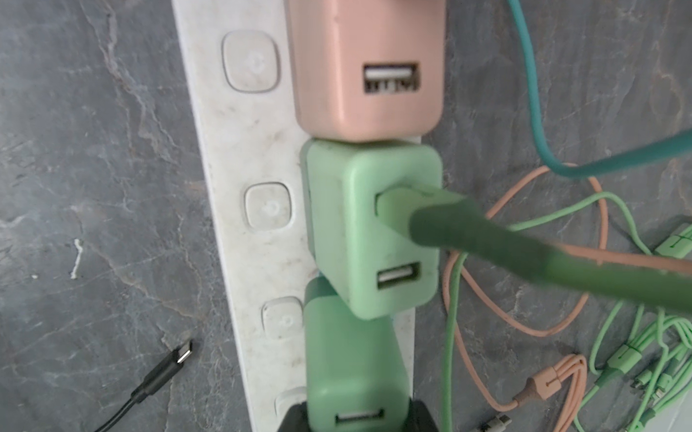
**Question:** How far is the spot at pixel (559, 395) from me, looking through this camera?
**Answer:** 0.256 m

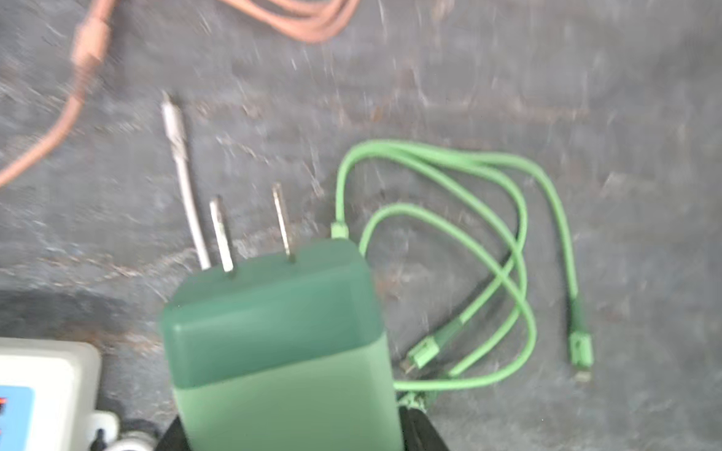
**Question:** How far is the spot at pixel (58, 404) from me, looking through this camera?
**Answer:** 0.145 m

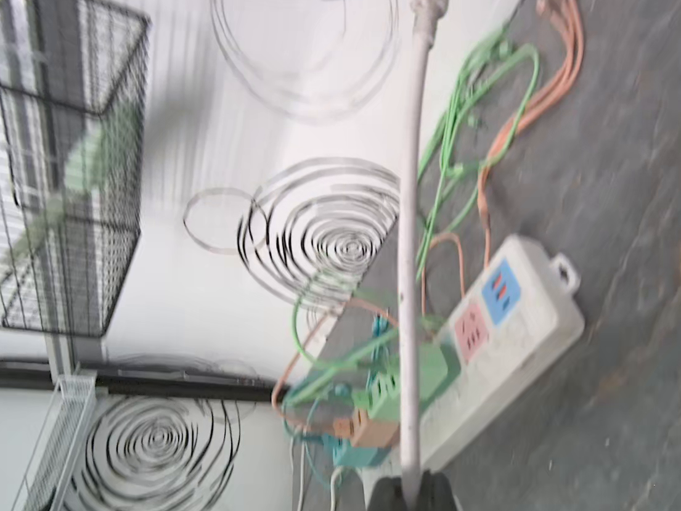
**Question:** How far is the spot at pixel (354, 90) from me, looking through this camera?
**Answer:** 0.497 m

